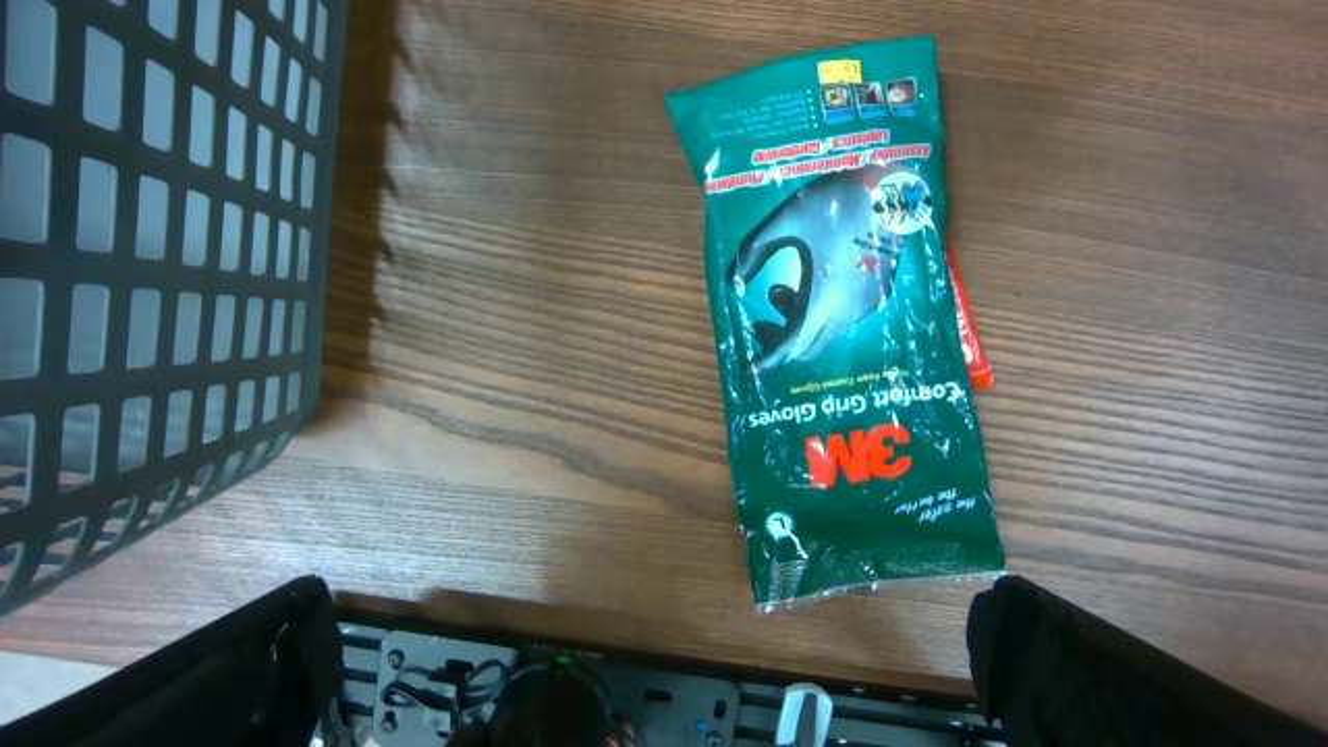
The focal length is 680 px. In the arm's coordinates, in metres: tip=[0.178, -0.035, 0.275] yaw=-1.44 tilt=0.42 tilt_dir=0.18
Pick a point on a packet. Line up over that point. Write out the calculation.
Packet: pixel (810, 133)
Where the gripper would land: (674, 413)
Error right in the image ≈ 0.067 m
Error up in the image ≈ 0.147 m
Image right, in the arm's axes = (cos(yaw), sin(yaw)) = (cos(-1.44), sin(-1.44)) = (0.130, -0.991)
Image up, in the arm's axes = (-sin(yaw), cos(yaw)) = (0.991, 0.130)
Move = error right · image right + error up · image up = 0.067 · (0.130, -0.991) + 0.147 · (0.991, 0.130) = (0.154, -0.047) m
Goal = tip + move = (0.178, -0.035) + (0.154, -0.047) = (0.332, -0.082) m
Distance to move = √(0.154² + (-0.047)²) = 0.161 m
Already lined up (within 0.02 m)? 0.161 ≥ 0.02, so no
